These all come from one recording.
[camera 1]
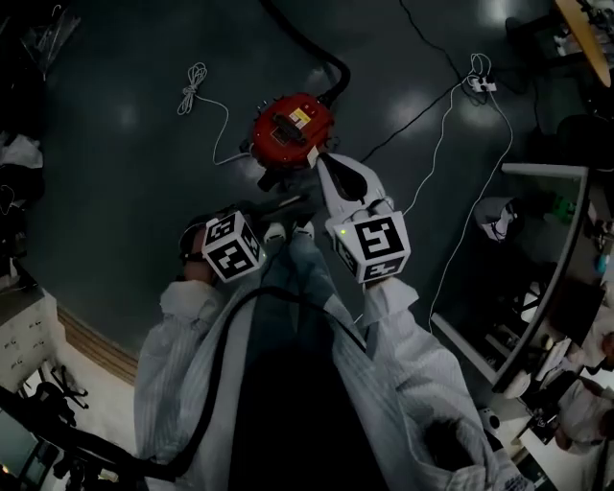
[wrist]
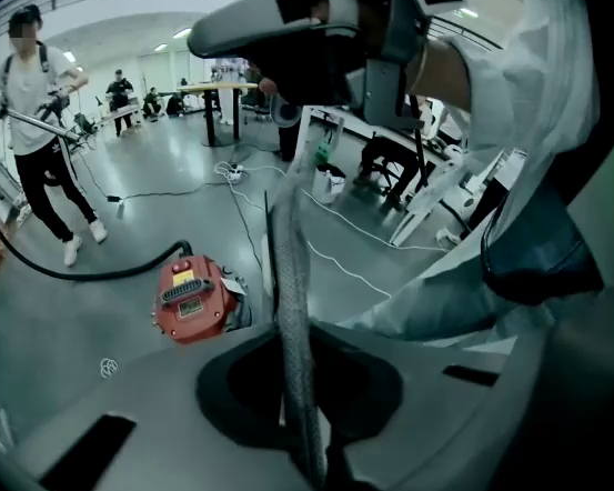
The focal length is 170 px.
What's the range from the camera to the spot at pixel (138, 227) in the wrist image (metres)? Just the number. 0.87
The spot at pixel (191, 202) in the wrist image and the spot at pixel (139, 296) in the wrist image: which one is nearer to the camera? spot at pixel (139, 296) in the wrist image
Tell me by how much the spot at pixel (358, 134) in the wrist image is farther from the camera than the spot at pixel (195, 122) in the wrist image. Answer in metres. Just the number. 1.29
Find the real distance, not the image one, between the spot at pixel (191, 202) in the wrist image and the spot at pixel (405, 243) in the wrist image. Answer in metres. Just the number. 1.93
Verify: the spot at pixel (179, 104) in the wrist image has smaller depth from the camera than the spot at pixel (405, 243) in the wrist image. no
